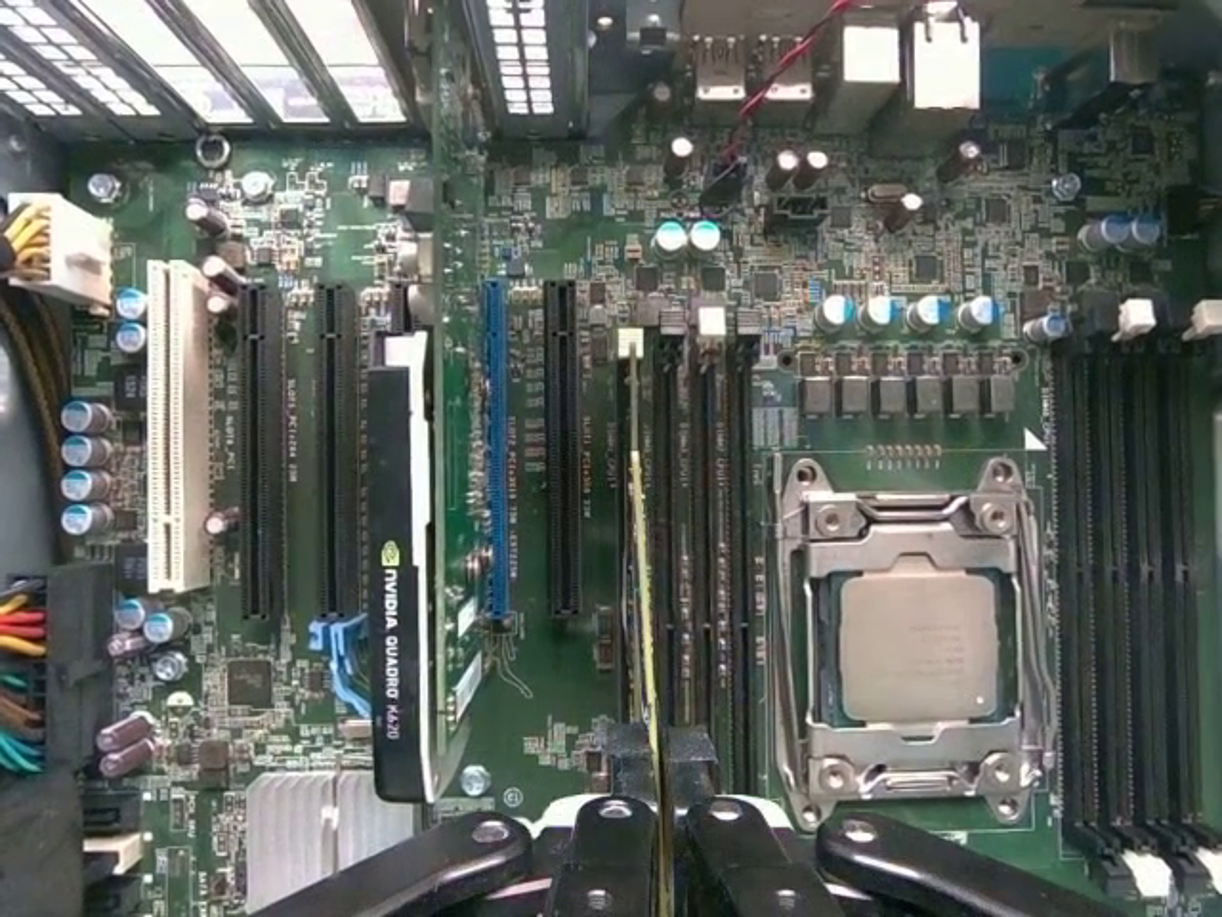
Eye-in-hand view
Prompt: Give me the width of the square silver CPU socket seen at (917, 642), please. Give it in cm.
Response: Around 4.4 cm, I'd say.

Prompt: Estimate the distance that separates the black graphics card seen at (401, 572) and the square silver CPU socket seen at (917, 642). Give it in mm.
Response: My estimate is 142 mm.

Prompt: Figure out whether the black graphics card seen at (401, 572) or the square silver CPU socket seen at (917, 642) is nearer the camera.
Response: The black graphics card is the nearer one.

